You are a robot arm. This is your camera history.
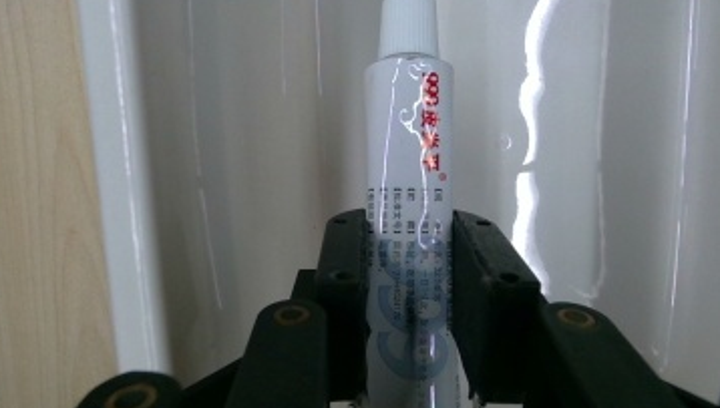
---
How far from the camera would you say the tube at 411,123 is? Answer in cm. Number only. 9.7
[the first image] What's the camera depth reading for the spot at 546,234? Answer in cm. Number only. 18.9
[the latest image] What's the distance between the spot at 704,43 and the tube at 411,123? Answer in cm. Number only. 16.3
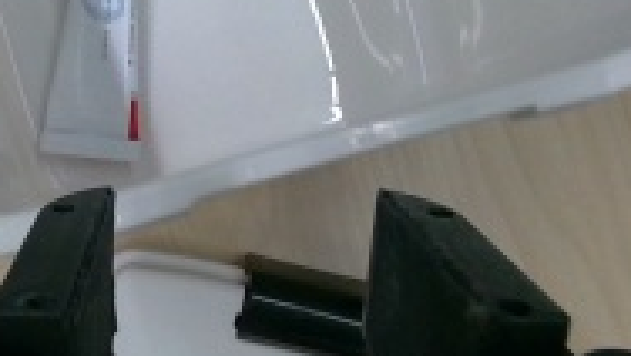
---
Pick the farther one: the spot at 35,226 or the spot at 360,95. spot at 360,95
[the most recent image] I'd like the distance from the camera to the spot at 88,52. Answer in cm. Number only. 25.0
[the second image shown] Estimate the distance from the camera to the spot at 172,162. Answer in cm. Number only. 26.2
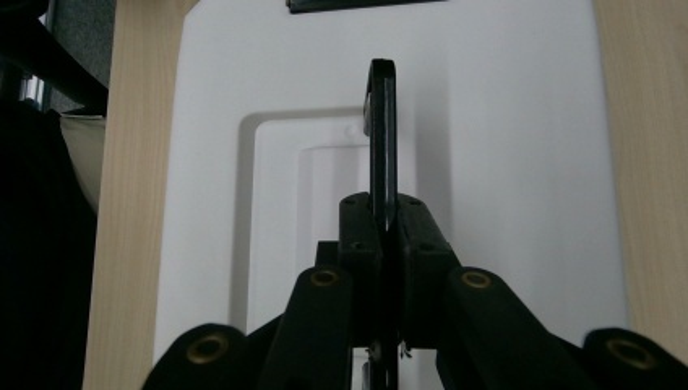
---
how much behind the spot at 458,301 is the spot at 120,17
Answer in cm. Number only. 27.7
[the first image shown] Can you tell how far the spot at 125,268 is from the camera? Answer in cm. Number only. 19.3
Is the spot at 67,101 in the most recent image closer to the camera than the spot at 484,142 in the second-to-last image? no
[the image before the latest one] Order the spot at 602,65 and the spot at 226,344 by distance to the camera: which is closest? spot at 602,65
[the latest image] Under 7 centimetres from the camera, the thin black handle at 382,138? no
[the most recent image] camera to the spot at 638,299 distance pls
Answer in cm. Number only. 25.0
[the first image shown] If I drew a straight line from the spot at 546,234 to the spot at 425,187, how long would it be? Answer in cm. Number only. 11.5
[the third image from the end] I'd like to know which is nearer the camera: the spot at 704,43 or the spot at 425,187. spot at 425,187
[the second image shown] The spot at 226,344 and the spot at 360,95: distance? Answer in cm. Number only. 10.7
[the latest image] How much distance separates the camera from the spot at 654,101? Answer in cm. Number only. 26.7
